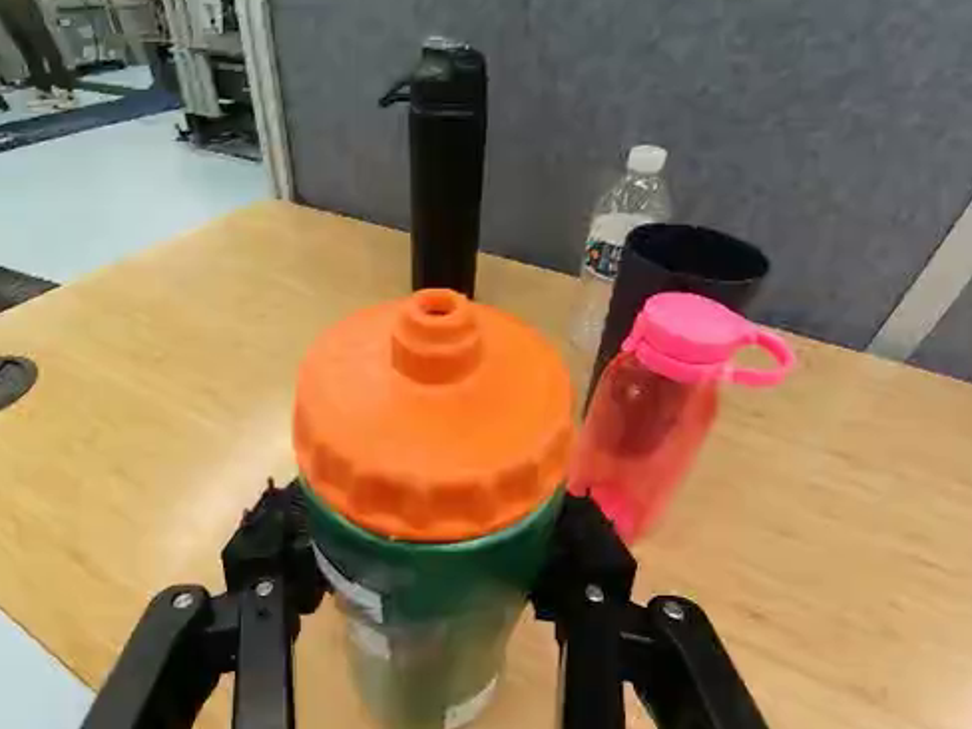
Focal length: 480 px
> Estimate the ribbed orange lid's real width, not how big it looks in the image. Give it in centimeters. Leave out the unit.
5.9
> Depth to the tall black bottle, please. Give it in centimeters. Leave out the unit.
39.6
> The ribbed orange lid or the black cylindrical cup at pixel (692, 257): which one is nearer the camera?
ribbed orange lid
